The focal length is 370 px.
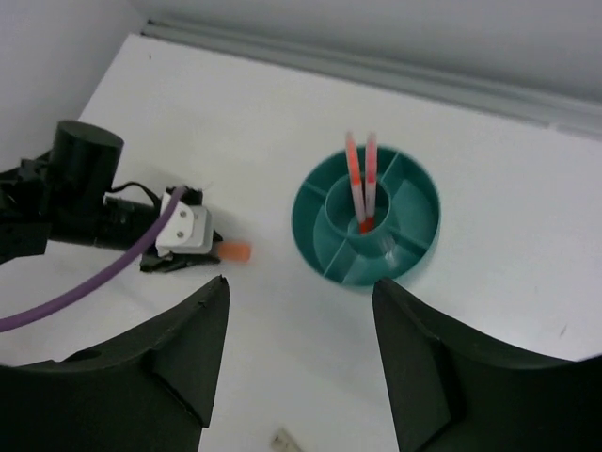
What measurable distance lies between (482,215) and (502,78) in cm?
20.0

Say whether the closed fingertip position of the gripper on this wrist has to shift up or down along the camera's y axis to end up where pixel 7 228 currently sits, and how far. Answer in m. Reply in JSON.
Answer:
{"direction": "up", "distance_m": 0.023}

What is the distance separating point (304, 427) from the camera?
41.5cm

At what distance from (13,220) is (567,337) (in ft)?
1.71

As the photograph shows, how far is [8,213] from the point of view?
30.2cm

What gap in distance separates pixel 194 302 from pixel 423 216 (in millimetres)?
330

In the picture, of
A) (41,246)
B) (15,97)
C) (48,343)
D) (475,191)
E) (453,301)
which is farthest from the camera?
(15,97)

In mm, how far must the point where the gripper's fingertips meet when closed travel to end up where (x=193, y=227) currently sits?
221

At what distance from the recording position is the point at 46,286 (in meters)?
0.59

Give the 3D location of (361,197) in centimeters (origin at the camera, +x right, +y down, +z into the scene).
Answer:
(5.2, -3.2, 35.8)

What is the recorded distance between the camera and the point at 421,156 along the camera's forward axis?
0.46 m

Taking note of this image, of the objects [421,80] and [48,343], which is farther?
[48,343]

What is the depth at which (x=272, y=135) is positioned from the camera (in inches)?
21.34

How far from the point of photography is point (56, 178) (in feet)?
1.08

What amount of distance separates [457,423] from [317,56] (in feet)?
1.97

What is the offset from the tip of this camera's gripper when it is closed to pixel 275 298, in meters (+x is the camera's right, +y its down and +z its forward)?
(-0.039, 0.064, 0.321)

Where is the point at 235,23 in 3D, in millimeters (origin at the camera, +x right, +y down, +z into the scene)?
(-127, -364, 644)

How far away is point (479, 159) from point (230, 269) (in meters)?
0.34

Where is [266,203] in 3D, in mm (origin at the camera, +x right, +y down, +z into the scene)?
(-57, -37, 512)

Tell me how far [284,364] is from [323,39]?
19.04 inches

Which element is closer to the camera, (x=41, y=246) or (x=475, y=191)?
(x=41, y=246)

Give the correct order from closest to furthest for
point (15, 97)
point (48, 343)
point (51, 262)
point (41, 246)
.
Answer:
point (41, 246) < point (48, 343) < point (51, 262) < point (15, 97)

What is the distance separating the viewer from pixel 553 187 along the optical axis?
15.94 inches

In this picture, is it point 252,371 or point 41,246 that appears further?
point 252,371

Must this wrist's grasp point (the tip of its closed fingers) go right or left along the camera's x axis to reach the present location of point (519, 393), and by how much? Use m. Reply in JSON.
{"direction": "right", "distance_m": 0.031}

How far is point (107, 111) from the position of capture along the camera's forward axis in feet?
2.20

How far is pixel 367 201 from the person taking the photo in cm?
35.9
